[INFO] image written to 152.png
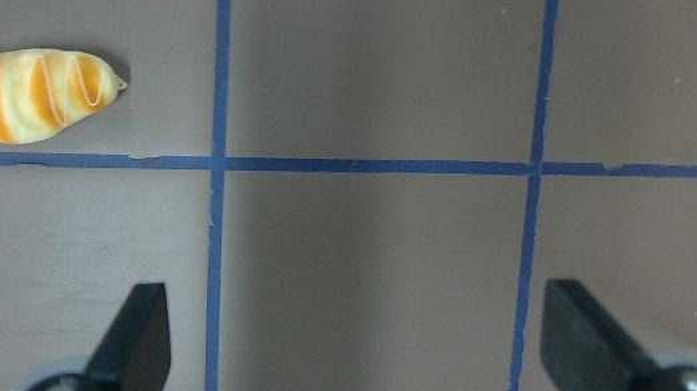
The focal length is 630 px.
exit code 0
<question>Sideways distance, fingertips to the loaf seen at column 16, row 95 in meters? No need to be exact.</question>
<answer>Left 0.21 m.</answer>
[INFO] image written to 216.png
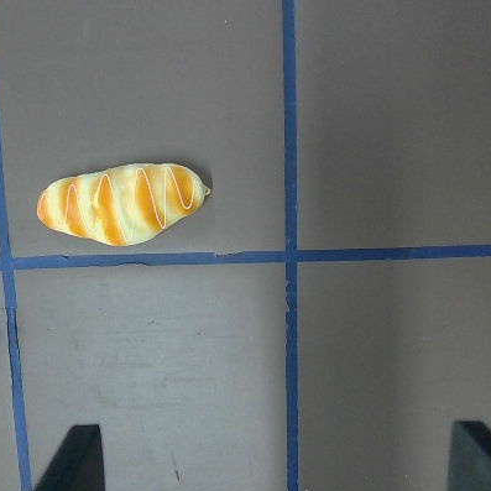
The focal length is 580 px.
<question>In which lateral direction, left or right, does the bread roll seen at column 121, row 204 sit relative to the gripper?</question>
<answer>Left.</answer>
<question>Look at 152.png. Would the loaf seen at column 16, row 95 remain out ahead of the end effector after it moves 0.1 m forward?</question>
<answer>Yes.</answer>
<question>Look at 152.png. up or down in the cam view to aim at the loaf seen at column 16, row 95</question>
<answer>Up.</answer>
